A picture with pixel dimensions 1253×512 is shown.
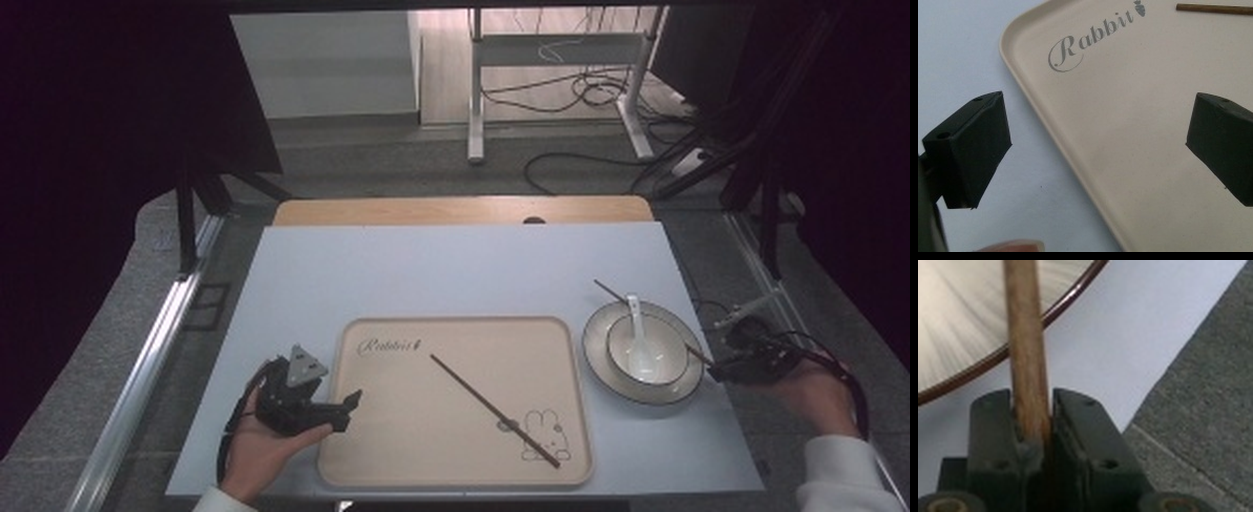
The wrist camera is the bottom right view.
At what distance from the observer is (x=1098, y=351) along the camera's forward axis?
0.455 feet

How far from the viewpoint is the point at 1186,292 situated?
0.145m

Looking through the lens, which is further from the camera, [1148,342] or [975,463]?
[1148,342]

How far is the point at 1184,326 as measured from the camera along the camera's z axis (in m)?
0.145

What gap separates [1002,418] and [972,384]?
0.141 ft

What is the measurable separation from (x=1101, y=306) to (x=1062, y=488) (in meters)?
0.067

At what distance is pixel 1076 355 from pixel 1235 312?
80.3 cm

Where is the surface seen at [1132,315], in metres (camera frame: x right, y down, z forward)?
(0.012, -0.020, 0.141)

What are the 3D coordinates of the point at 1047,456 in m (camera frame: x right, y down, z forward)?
(-0.007, 0.013, 0.091)

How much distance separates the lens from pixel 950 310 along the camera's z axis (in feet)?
0.380

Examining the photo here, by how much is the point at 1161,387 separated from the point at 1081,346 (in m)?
0.733

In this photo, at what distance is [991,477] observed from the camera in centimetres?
7.5

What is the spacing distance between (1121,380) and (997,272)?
4.6cm

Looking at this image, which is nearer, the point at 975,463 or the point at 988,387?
the point at 975,463

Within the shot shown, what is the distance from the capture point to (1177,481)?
2.825ft

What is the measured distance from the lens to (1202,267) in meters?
0.146

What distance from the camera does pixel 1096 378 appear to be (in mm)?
138

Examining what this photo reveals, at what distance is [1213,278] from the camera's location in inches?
5.78

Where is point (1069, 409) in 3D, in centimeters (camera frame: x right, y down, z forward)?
(-0.3, 0.5, 9.6)

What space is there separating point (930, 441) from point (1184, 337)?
0.076 m
